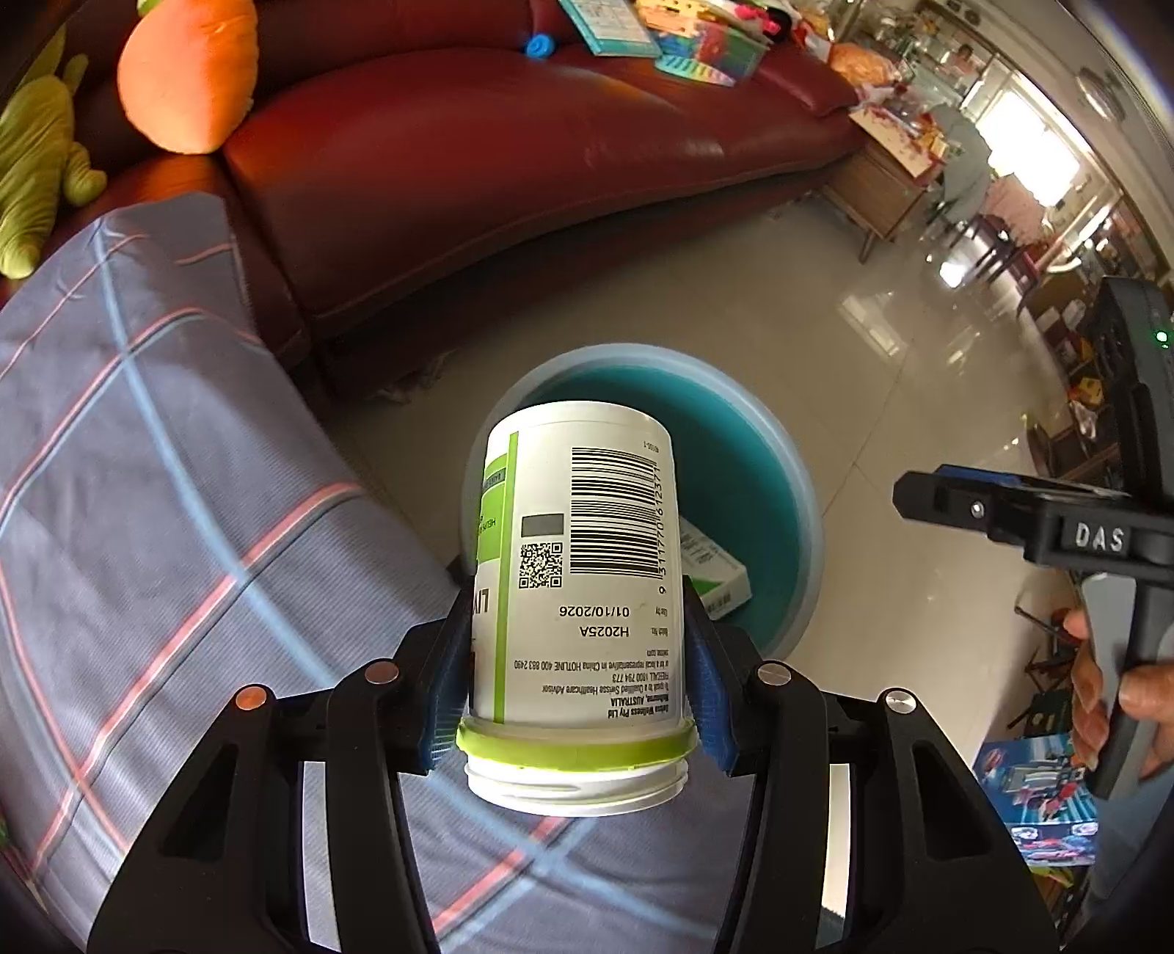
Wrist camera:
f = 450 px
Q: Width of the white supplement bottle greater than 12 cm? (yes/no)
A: No.
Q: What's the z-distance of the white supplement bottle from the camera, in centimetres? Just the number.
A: 8.9
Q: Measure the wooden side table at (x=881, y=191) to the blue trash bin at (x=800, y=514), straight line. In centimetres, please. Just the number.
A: 161.6
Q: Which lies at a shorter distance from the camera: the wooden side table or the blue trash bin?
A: blue trash bin
